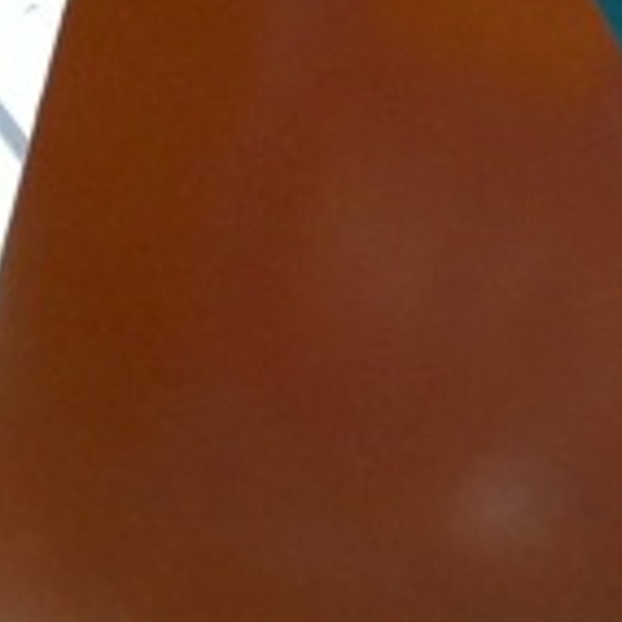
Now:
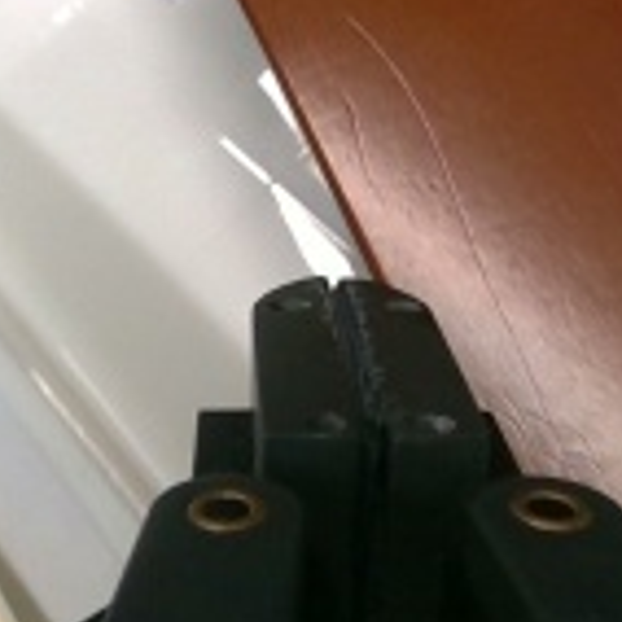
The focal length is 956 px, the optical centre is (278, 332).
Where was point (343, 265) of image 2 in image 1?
hidden
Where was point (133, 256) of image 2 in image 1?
hidden
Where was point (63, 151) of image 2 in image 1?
hidden
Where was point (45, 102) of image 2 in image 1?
hidden
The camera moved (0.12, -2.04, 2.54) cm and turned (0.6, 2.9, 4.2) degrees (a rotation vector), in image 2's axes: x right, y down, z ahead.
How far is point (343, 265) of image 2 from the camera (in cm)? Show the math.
Same point in image 1: hidden, so can't triangulate
Depth by eye ≈ 16.7 cm
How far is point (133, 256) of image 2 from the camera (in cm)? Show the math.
Same point in image 1: hidden, so can't triangulate
Depth by eye ≈ 17.9 cm
